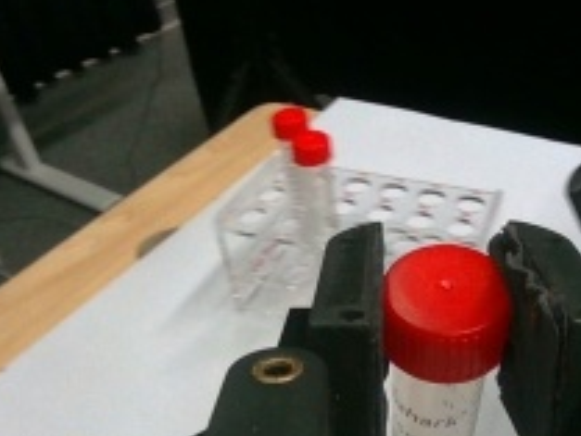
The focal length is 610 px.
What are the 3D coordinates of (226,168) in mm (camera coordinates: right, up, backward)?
(-57, 47, -591)

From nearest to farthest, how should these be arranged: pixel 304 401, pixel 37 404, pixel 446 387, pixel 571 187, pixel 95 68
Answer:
1. pixel 304 401
2. pixel 446 387
3. pixel 571 187
4. pixel 37 404
5. pixel 95 68

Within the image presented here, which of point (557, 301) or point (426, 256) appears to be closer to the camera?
point (557, 301)

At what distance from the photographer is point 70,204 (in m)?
1.711

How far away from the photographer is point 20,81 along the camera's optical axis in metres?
2.277

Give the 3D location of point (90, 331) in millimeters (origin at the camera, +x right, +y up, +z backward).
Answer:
(-126, -74, -408)

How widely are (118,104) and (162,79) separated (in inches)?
8.52

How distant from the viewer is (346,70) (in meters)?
1.453

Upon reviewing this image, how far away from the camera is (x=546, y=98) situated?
107.0 cm

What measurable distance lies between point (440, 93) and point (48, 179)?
1.095 m

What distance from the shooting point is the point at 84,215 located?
165.0 centimetres

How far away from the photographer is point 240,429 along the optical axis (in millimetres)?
62

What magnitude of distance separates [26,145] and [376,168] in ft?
4.863

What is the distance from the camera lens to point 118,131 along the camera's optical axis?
2.034m

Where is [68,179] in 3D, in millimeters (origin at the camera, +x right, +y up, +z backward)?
(-587, 102, -1749)

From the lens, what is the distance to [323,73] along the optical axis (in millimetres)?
1520

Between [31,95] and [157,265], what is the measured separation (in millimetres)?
2050

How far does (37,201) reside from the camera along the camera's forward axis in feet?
5.722

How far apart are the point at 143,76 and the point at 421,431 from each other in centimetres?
241.0

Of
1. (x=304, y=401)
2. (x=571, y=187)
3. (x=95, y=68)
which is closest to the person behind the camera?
(x=304, y=401)

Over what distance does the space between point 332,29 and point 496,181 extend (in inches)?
39.90

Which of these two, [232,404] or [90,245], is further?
[90,245]
